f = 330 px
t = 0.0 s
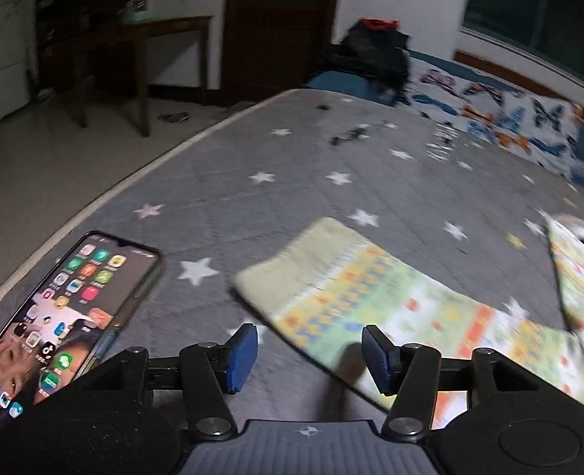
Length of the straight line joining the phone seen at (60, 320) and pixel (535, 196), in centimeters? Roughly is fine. Approximately 54 centimetres
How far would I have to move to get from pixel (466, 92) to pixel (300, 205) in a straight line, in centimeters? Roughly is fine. Approximately 174 centimetres
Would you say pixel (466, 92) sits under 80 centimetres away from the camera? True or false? False
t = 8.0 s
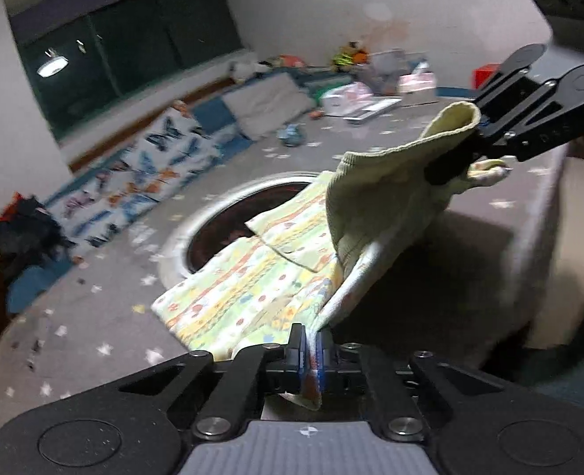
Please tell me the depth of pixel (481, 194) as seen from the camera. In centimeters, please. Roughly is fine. Approximately 35 centimetres
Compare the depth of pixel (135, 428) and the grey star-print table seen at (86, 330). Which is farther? The grey star-print table seen at (86, 330)
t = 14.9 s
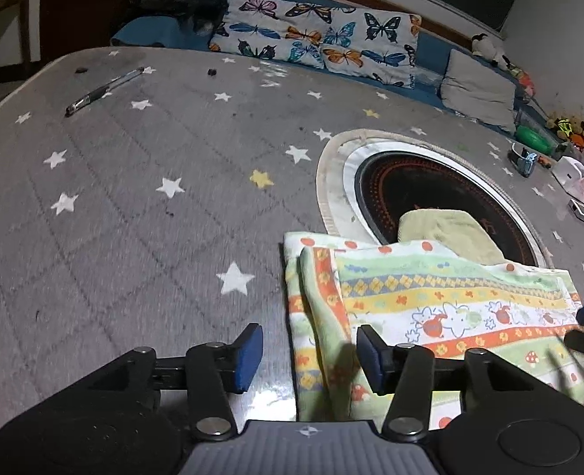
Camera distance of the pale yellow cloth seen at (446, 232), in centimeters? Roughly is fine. Approximately 28 centimetres
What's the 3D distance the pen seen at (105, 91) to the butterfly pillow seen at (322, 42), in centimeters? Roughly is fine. Approximately 156 centimetres
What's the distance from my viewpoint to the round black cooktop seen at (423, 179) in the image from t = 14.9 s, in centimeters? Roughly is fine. Approximately 36 centimetres
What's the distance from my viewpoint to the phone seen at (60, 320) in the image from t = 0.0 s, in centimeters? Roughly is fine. Approximately 16 centimetres
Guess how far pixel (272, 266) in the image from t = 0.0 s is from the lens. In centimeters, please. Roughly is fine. Approximately 21 centimetres
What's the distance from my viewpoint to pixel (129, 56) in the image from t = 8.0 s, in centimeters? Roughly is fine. Approximately 233 centimetres
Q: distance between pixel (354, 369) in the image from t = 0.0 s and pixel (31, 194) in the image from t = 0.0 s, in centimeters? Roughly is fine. Approximately 197 centimetres
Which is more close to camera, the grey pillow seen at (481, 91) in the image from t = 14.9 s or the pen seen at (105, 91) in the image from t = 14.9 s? The pen
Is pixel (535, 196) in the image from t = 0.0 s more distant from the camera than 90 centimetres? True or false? False
